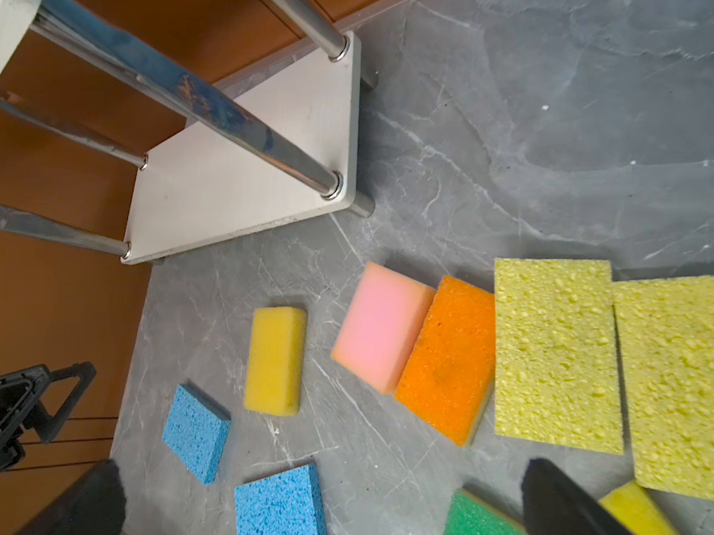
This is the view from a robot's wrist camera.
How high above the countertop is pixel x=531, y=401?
roughly 2.9 centimeters
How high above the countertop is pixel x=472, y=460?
roughly 0.0 centimeters
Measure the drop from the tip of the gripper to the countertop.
roughly 27.7 centimeters
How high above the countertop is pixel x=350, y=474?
roughly 0.0 centimeters
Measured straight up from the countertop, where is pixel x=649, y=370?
roughly 1.6 centimeters
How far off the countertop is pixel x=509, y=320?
roughly 3.4 centimeters
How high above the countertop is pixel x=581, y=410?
roughly 1.9 centimeters
